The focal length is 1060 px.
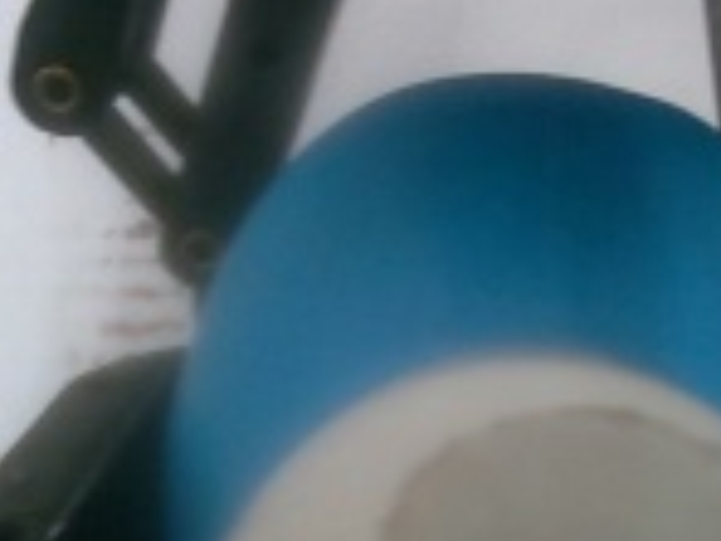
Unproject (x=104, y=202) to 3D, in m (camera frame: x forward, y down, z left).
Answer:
(0.373, -0.022, 0.087)

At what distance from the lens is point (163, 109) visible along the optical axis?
10.1 cm

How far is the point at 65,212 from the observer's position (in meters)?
0.374

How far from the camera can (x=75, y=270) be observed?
37.1 centimetres

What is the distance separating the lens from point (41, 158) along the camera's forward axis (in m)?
0.378

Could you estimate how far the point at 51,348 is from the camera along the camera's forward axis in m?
0.368

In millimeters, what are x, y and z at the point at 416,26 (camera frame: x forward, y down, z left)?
(371, -82, -20)

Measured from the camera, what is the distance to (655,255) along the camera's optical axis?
68 millimetres

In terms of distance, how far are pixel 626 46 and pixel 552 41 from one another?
2.5 cm

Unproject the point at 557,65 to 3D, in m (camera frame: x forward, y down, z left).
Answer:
(0.364, -0.068, -0.067)

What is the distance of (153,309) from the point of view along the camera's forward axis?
1.200 ft

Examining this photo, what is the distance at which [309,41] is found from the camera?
0.092 m

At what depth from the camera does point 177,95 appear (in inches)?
4.08

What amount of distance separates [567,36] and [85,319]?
19.0cm
